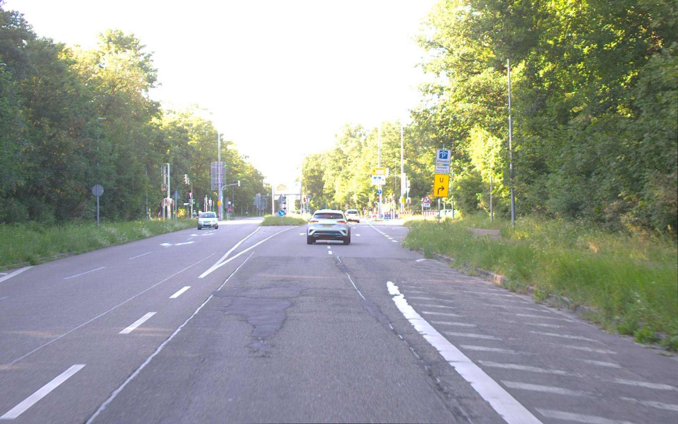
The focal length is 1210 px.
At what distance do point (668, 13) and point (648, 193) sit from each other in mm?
6018

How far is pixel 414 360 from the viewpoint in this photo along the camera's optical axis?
41.8 ft

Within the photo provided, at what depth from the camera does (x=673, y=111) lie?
32.8 m

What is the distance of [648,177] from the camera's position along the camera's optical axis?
3378cm

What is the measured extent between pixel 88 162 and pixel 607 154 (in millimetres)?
42495

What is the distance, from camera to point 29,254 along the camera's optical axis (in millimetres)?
38264

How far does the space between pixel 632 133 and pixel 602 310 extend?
808 inches

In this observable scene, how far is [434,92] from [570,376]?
58.9 metres

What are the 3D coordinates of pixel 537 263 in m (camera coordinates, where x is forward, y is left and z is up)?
(23.68, -3.93, -1.09)

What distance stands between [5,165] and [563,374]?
4365 centimetres

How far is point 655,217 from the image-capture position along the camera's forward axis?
1393 inches

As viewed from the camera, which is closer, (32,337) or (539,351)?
(539,351)

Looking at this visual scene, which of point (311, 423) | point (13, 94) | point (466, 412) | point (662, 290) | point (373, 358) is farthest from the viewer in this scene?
point (13, 94)

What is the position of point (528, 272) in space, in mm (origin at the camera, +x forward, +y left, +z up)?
(23702, -3761, -1252)

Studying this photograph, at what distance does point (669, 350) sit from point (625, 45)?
23273mm

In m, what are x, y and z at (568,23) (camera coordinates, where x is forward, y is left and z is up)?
(38.97, -7.46, 5.89)

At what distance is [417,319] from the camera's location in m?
17.5

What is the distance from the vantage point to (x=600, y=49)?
35.5m

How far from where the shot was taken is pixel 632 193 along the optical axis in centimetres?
3805

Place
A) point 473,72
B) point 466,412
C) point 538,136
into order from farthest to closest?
point 473,72, point 538,136, point 466,412

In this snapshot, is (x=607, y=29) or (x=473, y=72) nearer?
(x=607, y=29)

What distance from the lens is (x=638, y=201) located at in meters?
36.0

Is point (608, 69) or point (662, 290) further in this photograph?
point (608, 69)
